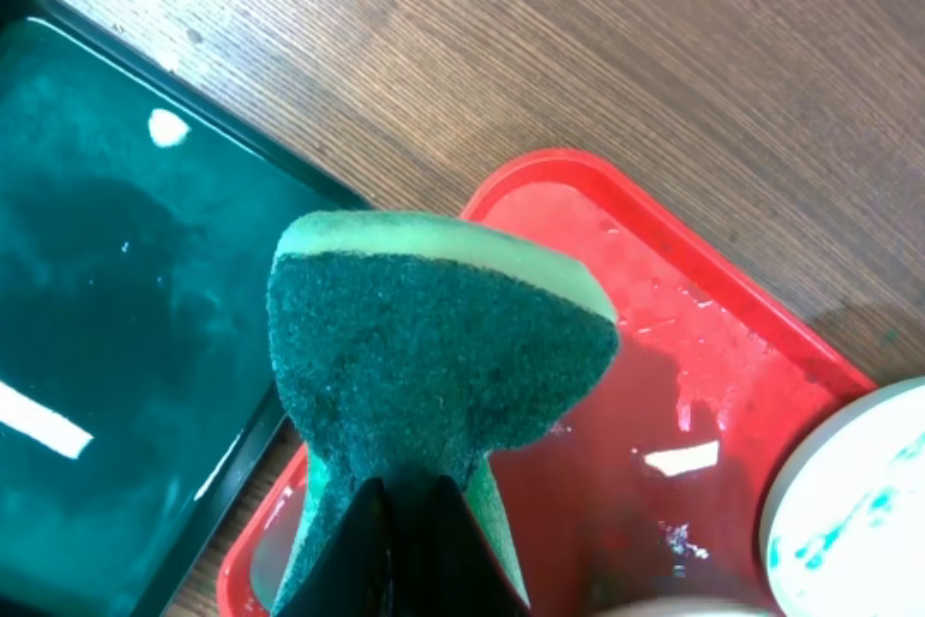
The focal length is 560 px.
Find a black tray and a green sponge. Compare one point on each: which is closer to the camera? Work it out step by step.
Black tray: at (12, 185), depth ≈ 23.4 cm
Green sponge: at (442, 331), depth ≈ 9.3 cm
Comparison: 9.3 < 23.4
Closer: green sponge
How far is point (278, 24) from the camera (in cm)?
23.9
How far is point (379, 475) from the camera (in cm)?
9.3
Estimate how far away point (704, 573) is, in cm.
33.0
